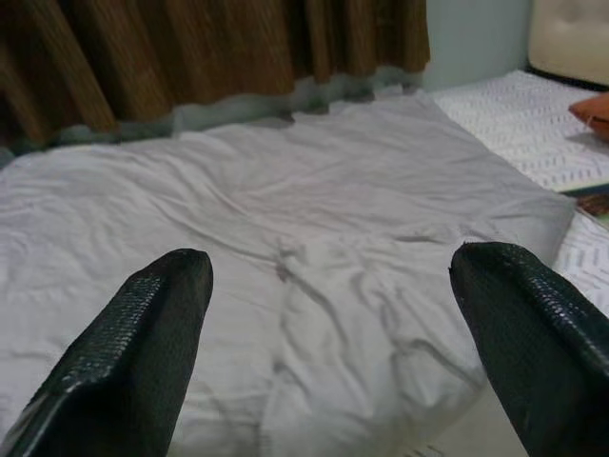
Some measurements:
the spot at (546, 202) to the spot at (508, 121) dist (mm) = 441
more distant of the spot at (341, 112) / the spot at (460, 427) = spot at (341, 112)
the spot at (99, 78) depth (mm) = 1054
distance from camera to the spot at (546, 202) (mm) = 587
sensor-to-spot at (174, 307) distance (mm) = 75
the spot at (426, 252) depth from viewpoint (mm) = 527
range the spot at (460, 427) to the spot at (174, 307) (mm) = 494
